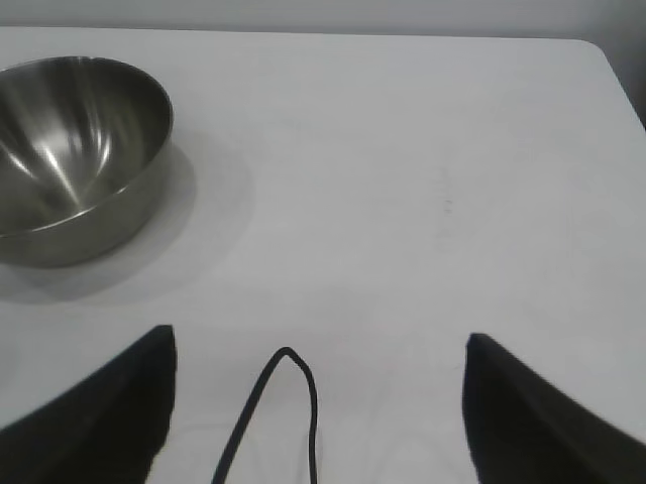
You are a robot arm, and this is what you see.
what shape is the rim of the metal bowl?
round
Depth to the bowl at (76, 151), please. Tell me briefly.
The camera is 47.3cm from the bowl at (76, 151).
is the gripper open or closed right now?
it's open
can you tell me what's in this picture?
a shiny grey metal bowl sits at the left of a plain white surface, with two dark gripper fingers and a thin black bent cord-like thing at the bottom.
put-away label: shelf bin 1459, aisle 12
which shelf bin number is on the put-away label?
the label says shelf bin 1459.
